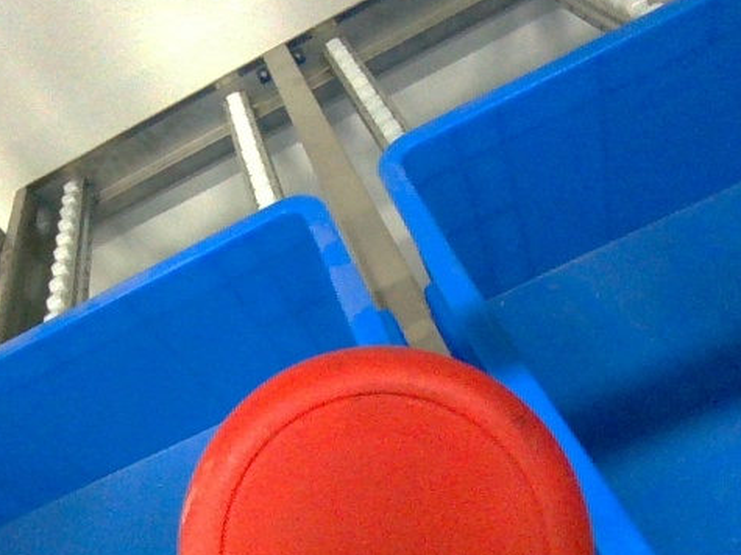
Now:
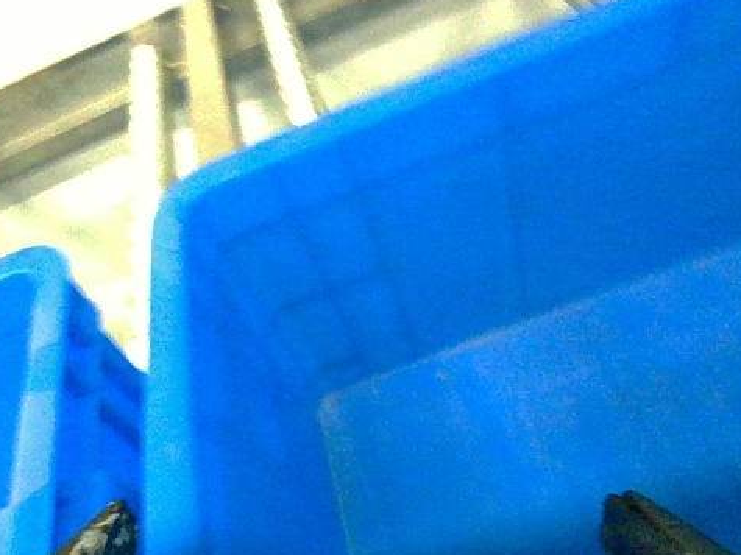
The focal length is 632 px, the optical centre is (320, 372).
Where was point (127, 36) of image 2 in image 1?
[214, 86]
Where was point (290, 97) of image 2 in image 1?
[375, 115]
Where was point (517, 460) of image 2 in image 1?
[620, 333]
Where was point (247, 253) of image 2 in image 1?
[431, 192]
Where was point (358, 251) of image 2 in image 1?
[501, 188]
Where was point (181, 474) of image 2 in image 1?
[460, 285]
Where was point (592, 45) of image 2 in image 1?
[658, 33]
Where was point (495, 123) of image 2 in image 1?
[596, 90]
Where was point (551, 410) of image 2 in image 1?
[640, 298]
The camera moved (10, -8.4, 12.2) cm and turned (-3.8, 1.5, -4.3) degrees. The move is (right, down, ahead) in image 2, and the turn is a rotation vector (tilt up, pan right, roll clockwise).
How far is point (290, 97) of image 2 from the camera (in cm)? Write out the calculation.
Match in image 1: (375, 115)
Lens distortion: small
Corrected for the turn = (375, 115) rotated by (3.8, -1.5, 4.3) degrees = (381, 70)
Shift in x = 381 - 290 = 91 px
Pixels from centre = 381 - 320 = 61 px
Depth = (focal length * move right - pixels from centre * move ahead) / shift = (632 * 10 - 61 * 12.2) / 91 = (6320 - 744.2) / 91 = 5575.8 / 91 = 61.3 cm
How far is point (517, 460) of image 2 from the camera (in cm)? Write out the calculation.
Match in image 1: (620, 333)
Lens distortion: small
Corrected for the turn = (620, 333) rotated by (3.8, -1.5, 4.3) degrees = (605, 313)
Shift in y = 313 - 460 = -147 px
Pixels from centre = 313 - 372 = -59 px
Depth = (focal length * move down - pixels from centre * move ahead) / shift = (632 * (-8.4) - (-59) * 12.2) / (-147) = (-5308.8 - (-719.8)) / (-147) = -4589 / (-147) = 31.2 cm
